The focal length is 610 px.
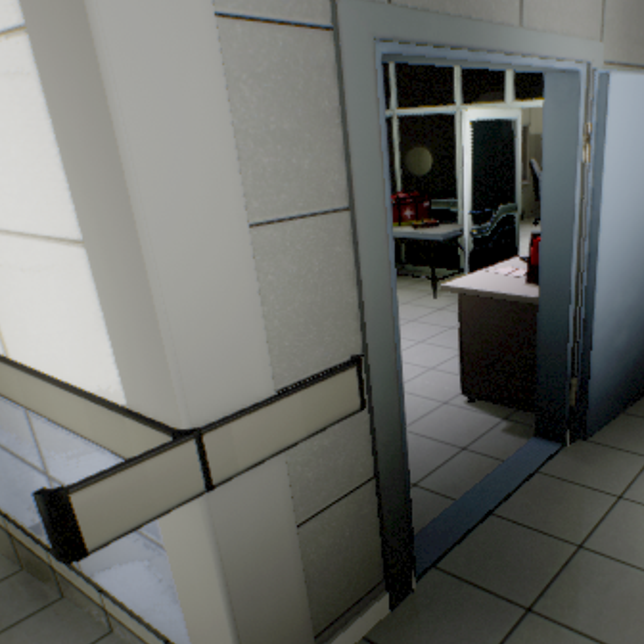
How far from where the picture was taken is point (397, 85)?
8163 millimetres

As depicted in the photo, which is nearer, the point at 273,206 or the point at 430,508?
the point at 273,206

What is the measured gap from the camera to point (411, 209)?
7614 millimetres

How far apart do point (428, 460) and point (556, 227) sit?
1530 mm

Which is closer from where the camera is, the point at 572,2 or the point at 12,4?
the point at 12,4

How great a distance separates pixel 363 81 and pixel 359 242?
0.47m

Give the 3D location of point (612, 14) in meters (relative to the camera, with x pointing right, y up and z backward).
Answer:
(1.48, 1.54, -3.09)

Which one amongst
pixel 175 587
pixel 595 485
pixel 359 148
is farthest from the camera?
pixel 595 485

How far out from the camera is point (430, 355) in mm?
5321

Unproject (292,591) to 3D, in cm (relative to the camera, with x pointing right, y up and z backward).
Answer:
(-9, -91, -201)

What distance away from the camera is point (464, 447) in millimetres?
3671

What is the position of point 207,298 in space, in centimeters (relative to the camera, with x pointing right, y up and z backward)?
(-27, 5, -167)

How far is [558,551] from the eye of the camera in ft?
8.57

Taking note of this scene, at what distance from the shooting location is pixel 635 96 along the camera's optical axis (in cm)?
315

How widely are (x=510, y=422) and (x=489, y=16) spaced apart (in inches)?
96.7

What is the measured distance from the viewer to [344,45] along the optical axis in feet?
6.14

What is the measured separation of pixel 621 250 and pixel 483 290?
872 mm

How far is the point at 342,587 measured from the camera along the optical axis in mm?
2224

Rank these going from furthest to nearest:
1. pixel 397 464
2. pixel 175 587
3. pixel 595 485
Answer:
pixel 595 485
pixel 397 464
pixel 175 587

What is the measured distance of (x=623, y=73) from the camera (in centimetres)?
303

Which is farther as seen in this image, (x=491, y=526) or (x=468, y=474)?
(x=468, y=474)

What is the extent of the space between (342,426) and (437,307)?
4839 millimetres

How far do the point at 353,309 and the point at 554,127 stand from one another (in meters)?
1.77
